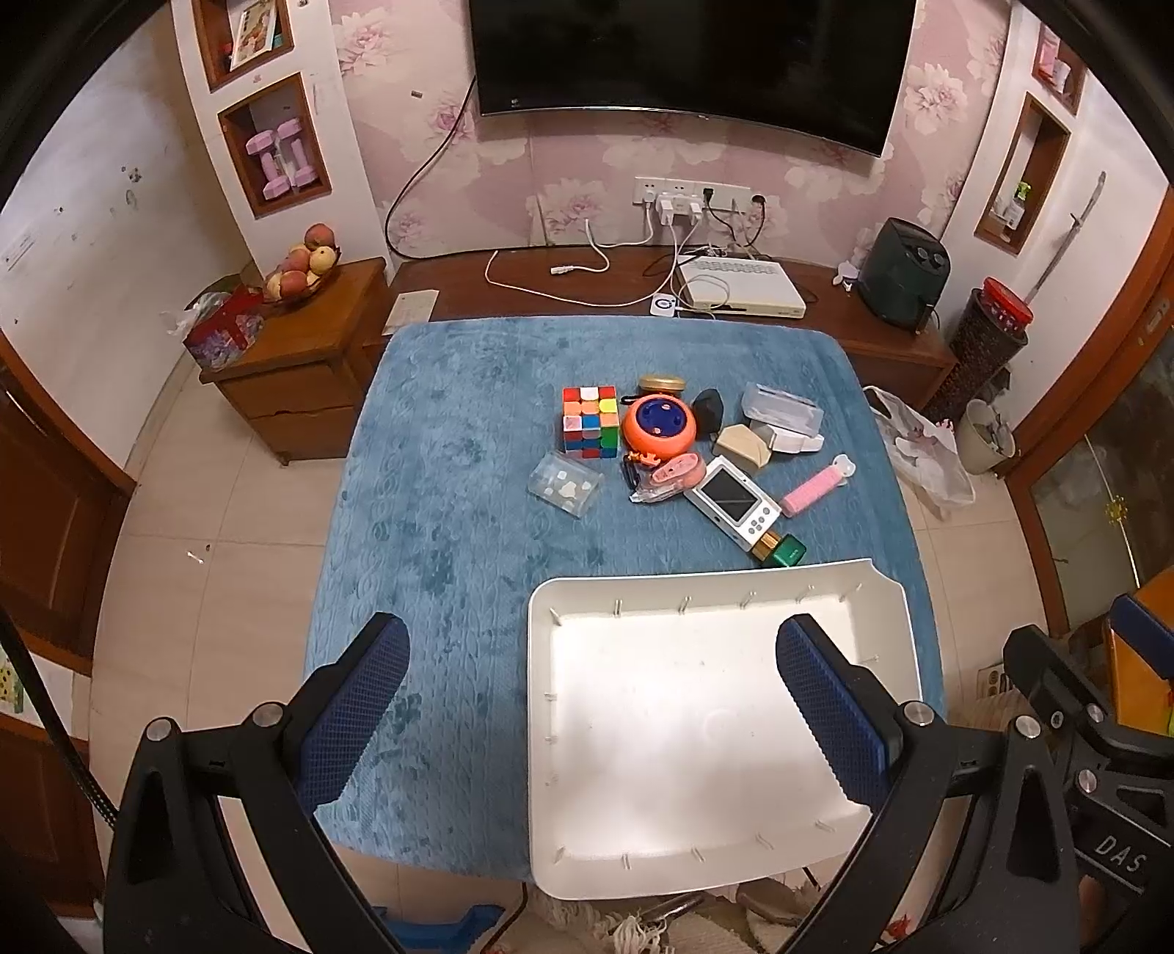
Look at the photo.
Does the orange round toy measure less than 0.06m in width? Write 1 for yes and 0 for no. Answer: 0
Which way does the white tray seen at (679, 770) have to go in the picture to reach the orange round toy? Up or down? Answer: Up.
